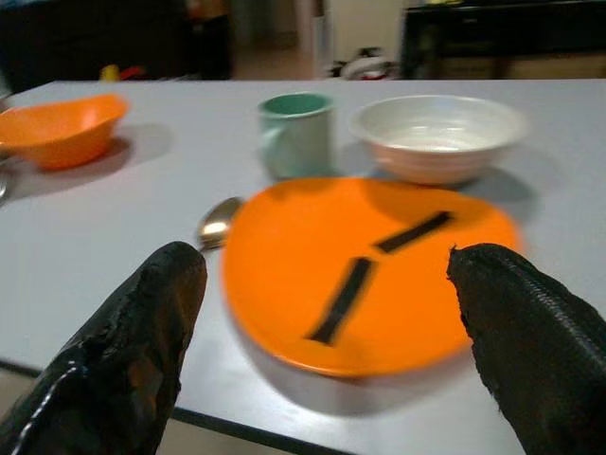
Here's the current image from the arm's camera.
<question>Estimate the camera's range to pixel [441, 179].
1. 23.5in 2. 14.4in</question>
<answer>2</answer>
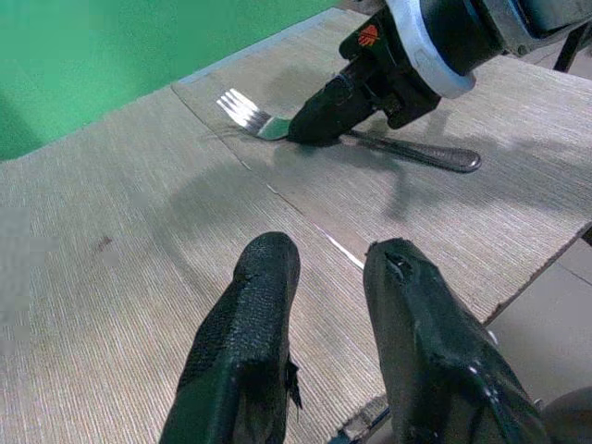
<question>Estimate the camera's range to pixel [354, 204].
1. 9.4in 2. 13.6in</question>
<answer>1</answer>
